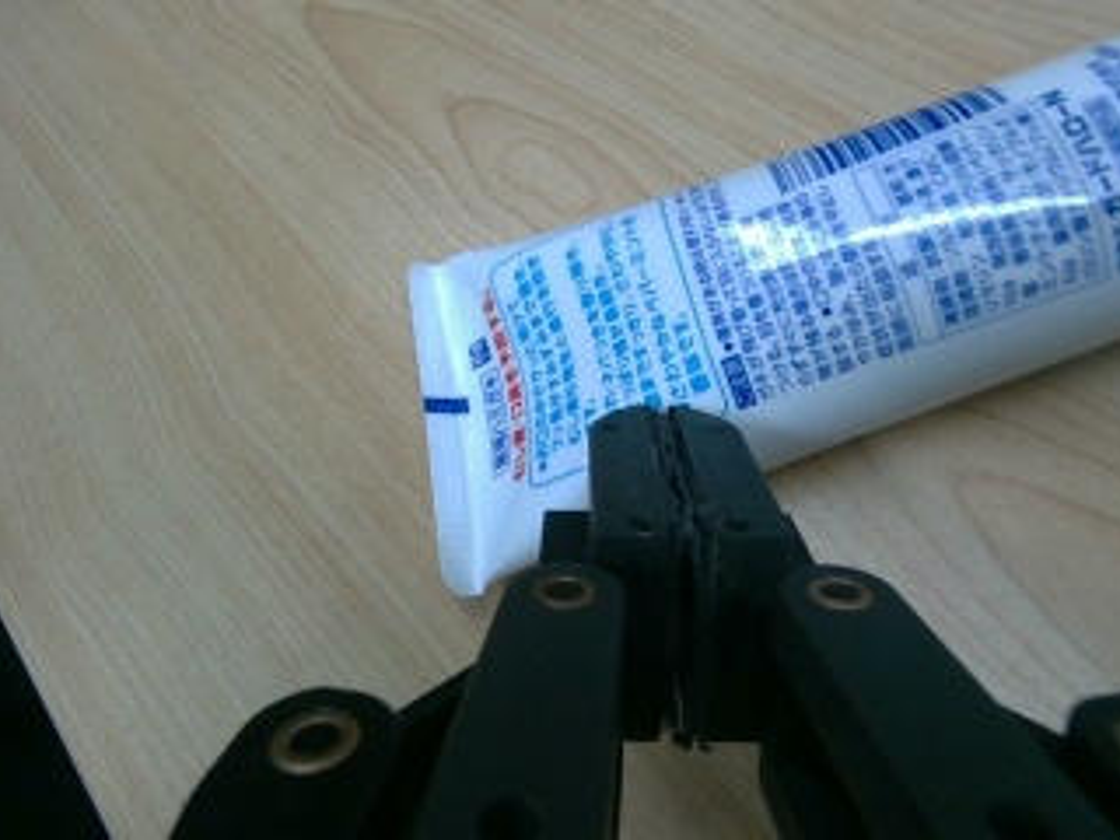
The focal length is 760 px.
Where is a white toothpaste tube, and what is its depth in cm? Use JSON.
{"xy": [827, 288], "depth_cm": 10.9}
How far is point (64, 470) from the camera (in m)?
0.15
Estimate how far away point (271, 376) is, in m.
0.15
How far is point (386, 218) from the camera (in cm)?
15.8
